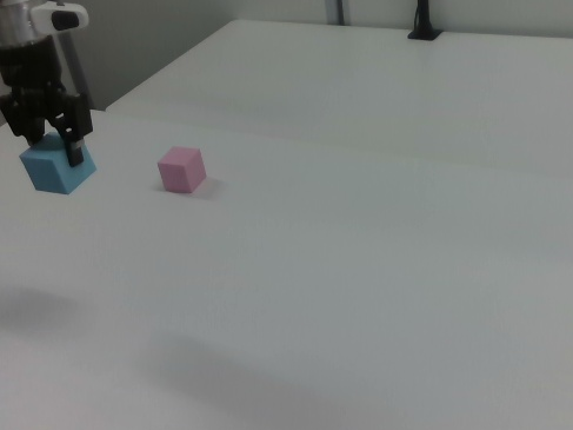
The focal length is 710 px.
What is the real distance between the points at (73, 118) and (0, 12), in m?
0.15
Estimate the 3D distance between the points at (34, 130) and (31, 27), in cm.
16.5
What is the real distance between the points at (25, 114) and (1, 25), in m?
0.13
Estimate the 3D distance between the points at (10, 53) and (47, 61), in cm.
4.5
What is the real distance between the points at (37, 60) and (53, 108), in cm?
6.9
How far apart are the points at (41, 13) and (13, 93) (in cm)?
13.3
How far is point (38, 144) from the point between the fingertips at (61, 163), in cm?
4.1
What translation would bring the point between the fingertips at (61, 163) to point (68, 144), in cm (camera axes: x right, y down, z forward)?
2.2, -2.5, -3.3
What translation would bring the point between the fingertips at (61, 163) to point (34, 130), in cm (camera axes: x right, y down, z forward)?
-3.6, -4.6, -0.5
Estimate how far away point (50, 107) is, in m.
0.95
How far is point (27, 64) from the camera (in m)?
0.91
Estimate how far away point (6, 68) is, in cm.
91.2
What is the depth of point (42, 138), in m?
1.00
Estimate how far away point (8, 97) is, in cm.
98.0
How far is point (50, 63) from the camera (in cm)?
92.5
